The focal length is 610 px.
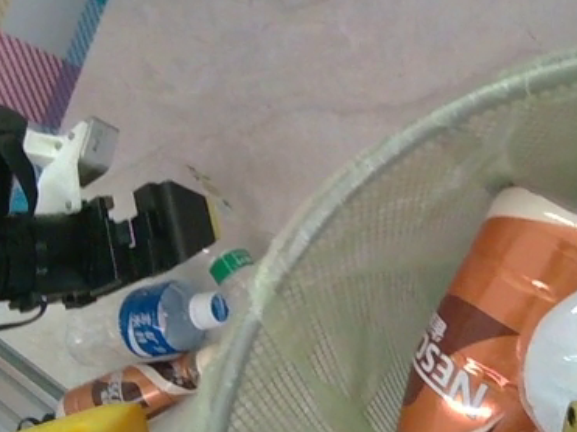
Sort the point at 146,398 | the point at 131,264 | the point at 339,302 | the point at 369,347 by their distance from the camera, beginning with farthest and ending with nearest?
1. the point at 146,398
2. the point at 131,264
3. the point at 369,347
4. the point at 339,302

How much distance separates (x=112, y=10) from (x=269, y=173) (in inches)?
12.97

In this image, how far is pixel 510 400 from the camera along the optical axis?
0.637 feet

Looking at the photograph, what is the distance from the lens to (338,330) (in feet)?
0.77

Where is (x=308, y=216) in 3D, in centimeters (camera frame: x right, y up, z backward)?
(0.7, 0.0, -19.5)

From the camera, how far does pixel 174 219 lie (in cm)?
42.0

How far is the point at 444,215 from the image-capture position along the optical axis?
21.8 cm

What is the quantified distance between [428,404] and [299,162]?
0.36 meters

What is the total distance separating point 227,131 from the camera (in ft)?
1.98

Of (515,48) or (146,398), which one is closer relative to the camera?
(515,48)

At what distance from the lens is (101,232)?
1.353 ft

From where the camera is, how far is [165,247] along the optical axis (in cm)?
41.9

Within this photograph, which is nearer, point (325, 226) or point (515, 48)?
point (325, 226)

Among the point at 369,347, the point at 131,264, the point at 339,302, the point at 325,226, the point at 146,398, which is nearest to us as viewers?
the point at 325,226

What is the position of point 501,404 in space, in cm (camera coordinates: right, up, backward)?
(7.0, -6.2, -19.5)

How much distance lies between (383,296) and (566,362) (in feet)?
0.33

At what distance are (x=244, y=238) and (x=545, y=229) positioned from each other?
395mm

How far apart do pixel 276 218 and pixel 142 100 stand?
0.23 meters

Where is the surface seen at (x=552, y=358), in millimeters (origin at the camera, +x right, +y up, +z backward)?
(67, -36, -151)

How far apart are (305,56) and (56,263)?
29.5 cm

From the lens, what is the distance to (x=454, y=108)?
0.18m

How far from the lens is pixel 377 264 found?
226mm

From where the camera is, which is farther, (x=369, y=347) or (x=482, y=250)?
(x=369, y=347)
